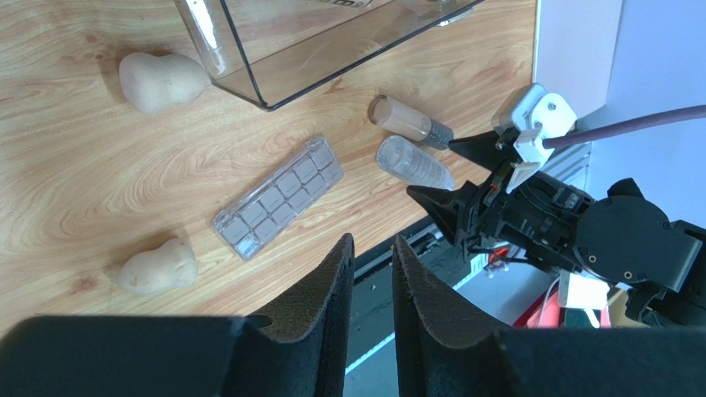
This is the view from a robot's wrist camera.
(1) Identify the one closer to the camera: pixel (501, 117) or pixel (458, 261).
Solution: Looks like pixel (501, 117).
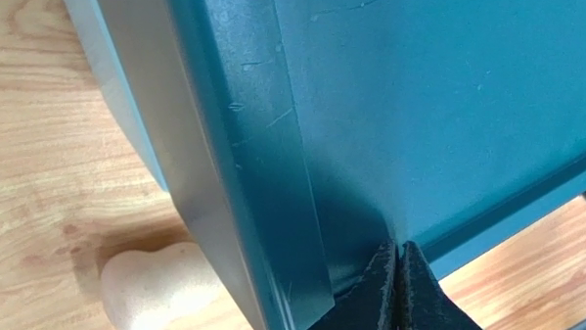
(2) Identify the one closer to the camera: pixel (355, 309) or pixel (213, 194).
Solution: Looks like pixel (355, 309).
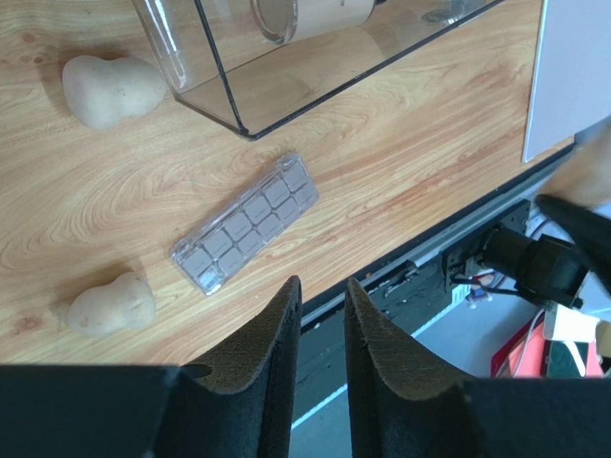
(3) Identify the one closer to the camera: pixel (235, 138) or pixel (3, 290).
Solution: Looks like pixel (3, 290).
